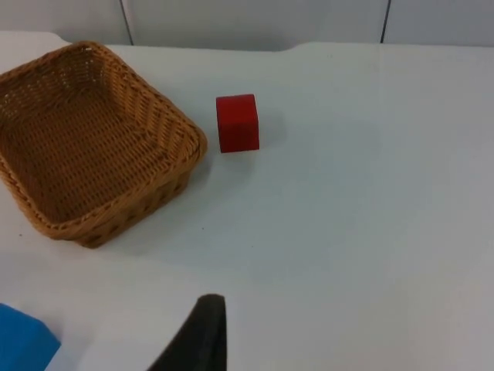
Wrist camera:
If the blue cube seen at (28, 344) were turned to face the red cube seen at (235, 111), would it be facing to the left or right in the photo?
right
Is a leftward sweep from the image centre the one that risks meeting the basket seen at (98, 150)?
yes
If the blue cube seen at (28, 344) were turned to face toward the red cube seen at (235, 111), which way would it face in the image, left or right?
right
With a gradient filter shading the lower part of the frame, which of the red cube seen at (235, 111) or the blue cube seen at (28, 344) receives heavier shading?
the blue cube
